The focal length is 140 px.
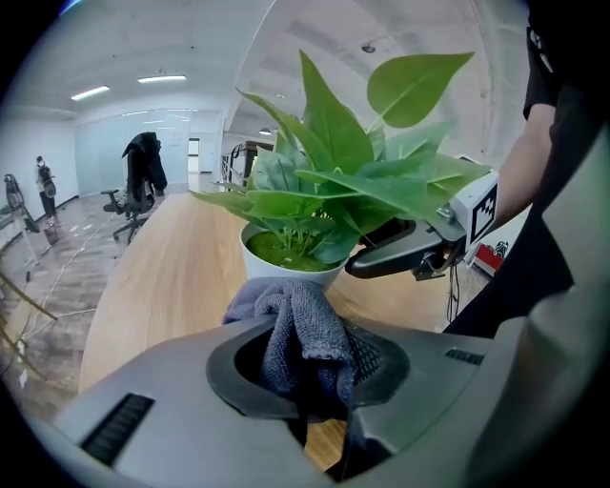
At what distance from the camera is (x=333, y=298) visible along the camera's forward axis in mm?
226

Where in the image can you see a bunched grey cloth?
(300, 329)

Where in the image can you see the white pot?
(286, 272)
